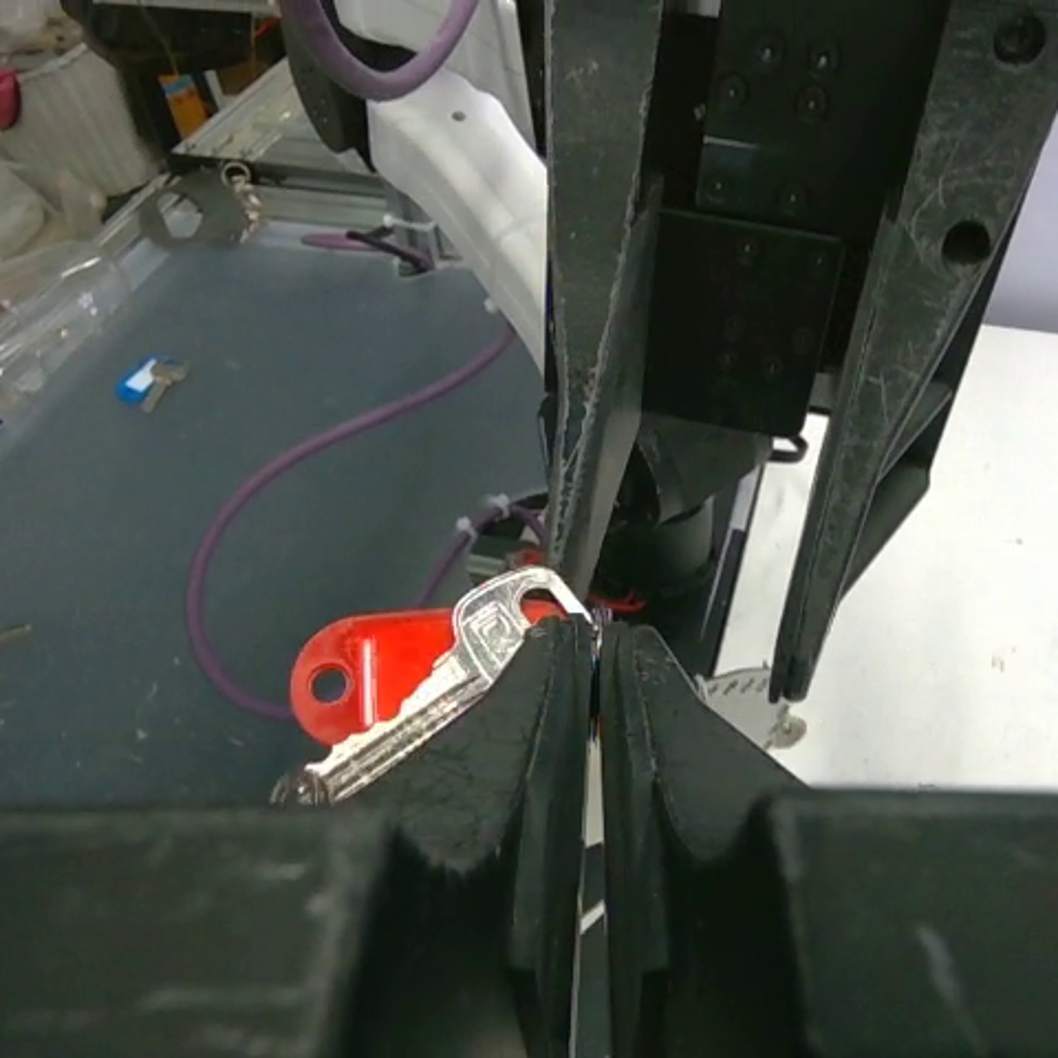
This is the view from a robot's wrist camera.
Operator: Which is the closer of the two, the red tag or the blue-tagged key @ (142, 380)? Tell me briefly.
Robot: the red tag
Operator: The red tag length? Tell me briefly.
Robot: 27 millimetres.
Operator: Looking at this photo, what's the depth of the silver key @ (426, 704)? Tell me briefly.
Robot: 149 millimetres.
